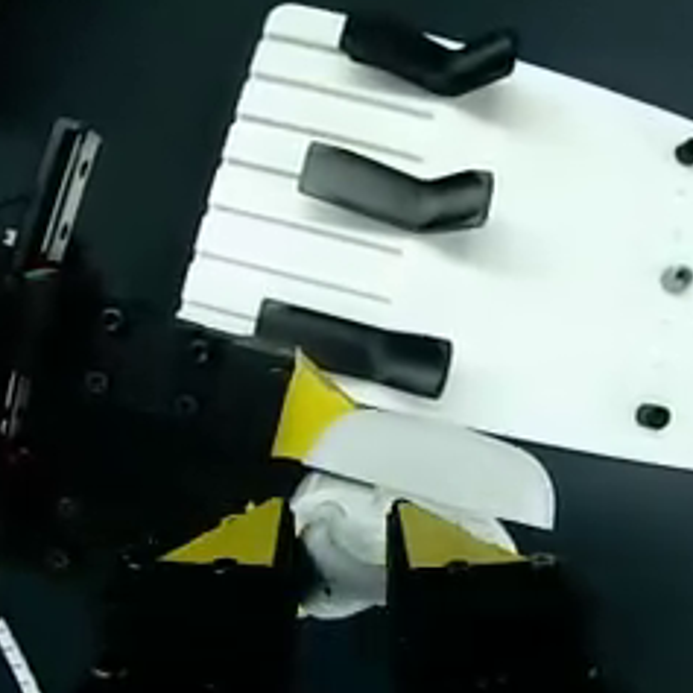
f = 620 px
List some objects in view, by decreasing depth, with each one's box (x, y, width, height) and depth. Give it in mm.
- black plastic handle: [339, 15, 179, 81], 231 mm
- black plastic handle: [298, 143, 196, 91], 220 mm
- black plastic handle: [257, 298, 196, 100], 210 mm

